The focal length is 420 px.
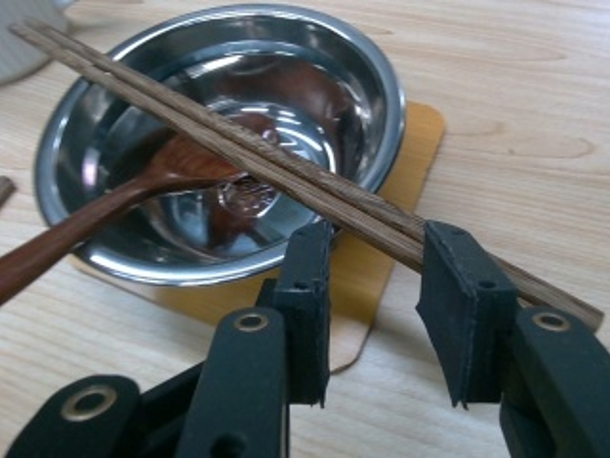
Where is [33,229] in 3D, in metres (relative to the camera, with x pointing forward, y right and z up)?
(0.207, -0.128, 0.000)

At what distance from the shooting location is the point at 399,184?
0.612ft

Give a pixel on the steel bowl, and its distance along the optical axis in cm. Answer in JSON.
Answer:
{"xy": [387, 98], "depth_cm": 14.9}

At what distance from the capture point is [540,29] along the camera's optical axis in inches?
8.98

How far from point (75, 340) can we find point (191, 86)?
122 mm

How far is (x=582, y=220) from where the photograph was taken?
166 millimetres

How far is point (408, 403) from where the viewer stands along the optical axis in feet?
0.468

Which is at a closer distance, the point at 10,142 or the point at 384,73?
the point at 384,73

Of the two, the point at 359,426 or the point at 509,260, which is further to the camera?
the point at 509,260

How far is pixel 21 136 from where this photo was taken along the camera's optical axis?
0.793 feet

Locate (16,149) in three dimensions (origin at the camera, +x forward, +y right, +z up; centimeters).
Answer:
(23.7, -15.5, 4.3)

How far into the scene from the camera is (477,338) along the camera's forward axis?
0.072 metres

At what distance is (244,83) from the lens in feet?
0.661

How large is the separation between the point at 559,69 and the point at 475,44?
48mm

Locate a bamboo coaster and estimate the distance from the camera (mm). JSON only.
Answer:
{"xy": [416, 134], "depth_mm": 199}

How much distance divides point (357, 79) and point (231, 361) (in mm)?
140

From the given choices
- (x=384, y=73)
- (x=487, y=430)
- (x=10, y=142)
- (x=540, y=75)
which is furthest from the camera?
(x=10, y=142)

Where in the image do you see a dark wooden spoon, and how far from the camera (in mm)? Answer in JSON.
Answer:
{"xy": [82, 224], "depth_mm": 133}

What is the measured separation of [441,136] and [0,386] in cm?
21.3

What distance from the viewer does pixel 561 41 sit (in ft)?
0.726
